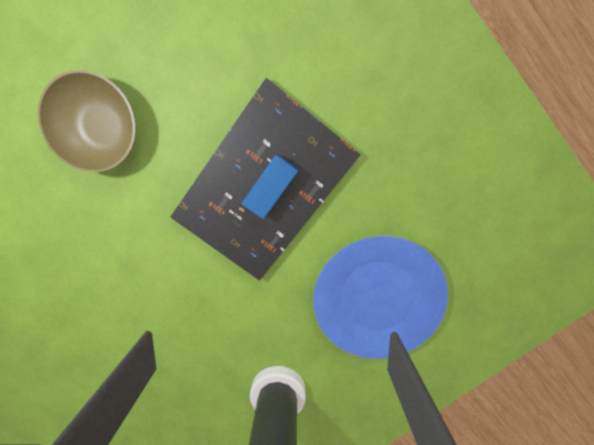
For this image, determine the depth of the block near <269, 186>. [centimetres] Return JSON.
Answer:
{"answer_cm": 39.9}
For this image, determine the depth of the book near <242, 167>. [centimetres] Return JSON.
Answer:
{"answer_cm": 41.9}
For this image, determine the depth of the bowl near <86, 120>. [centimetres] Return JSON.
Answer:
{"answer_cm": 42.0}
For this image, determine the depth of the point at <89, 158>. [centimetres] Return JSON.
Answer:
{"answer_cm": 41.9}
For this image, determine the depth of the plate near <380, 296>. [centimetres] Return JSON.
Answer:
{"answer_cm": 47.0}
